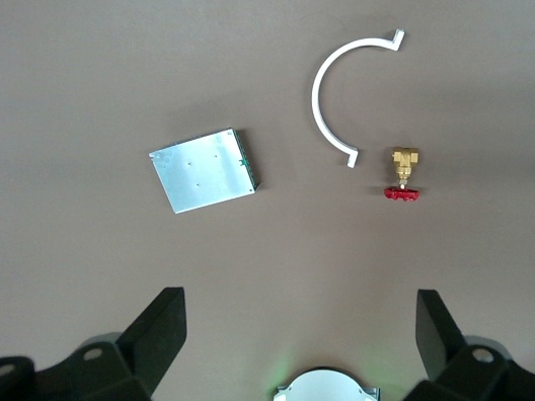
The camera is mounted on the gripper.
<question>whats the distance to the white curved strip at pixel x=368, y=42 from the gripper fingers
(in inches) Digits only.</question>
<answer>16.7</answer>
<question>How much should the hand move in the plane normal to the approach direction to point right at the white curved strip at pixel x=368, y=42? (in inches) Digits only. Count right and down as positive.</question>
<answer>(2.6, -7.5)</answer>
